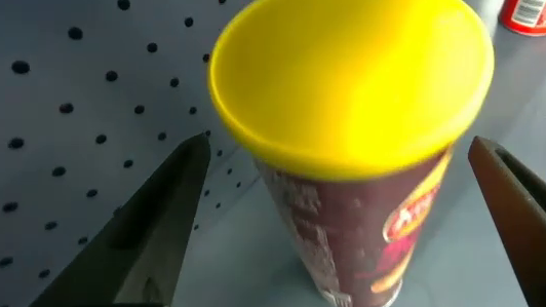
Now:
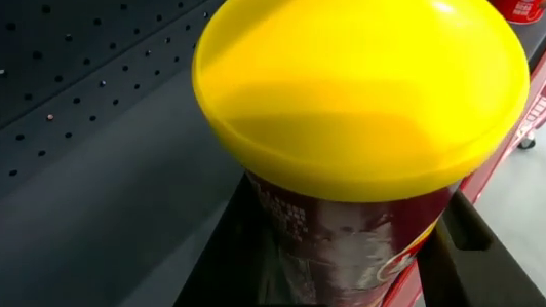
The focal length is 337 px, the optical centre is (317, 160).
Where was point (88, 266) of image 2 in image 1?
out of view
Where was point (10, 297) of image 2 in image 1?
out of view
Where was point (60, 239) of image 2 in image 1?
out of view
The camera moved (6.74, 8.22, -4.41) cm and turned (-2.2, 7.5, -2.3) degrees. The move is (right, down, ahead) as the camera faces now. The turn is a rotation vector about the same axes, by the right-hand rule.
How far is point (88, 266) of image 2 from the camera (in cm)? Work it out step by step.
Match in image 1: out of view, so can't triangulate
Depth by eye ≈ 25.9 cm
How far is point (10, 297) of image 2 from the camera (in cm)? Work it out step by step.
Match in image 1: out of view, so can't triangulate
Depth by eye ≈ 24.8 cm
